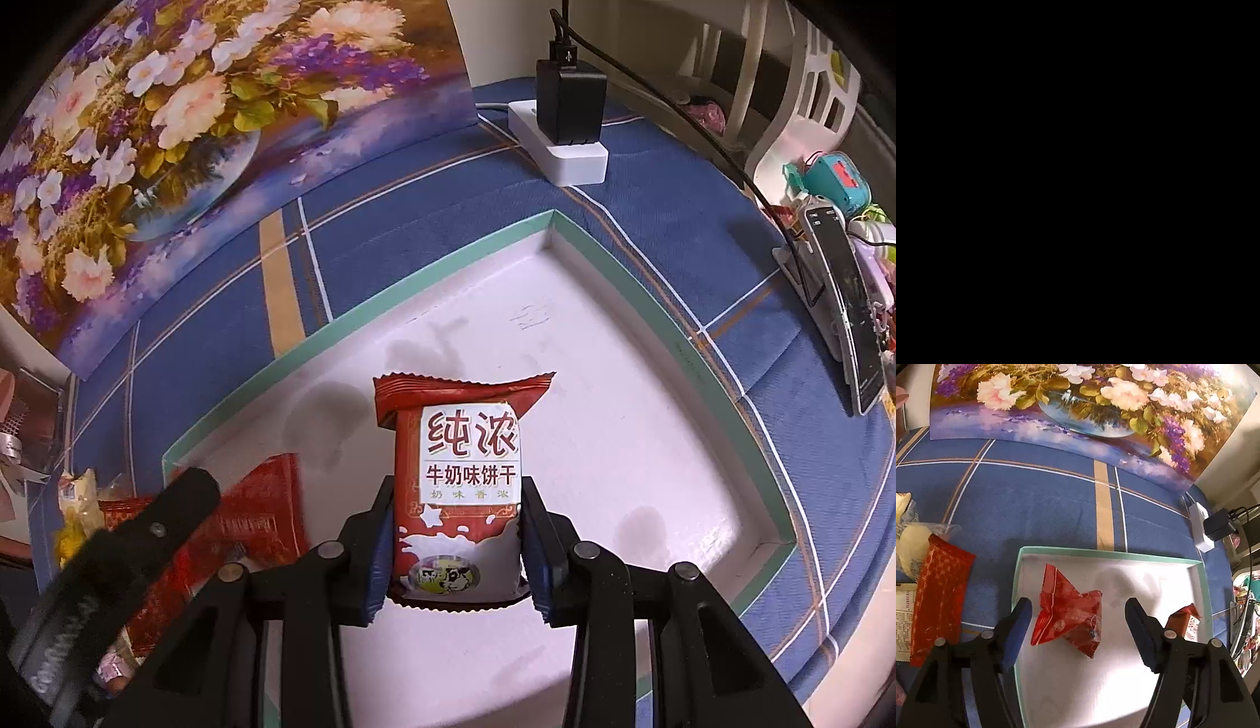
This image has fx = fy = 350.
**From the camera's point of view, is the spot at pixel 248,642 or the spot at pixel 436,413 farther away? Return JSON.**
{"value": "spot at pixel 436,413"}

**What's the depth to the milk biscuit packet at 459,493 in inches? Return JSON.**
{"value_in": 3.7}

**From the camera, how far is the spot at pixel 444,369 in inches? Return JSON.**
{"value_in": 7.1}

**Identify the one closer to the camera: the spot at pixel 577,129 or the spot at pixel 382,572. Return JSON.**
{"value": "spot at pixel 382,572"}

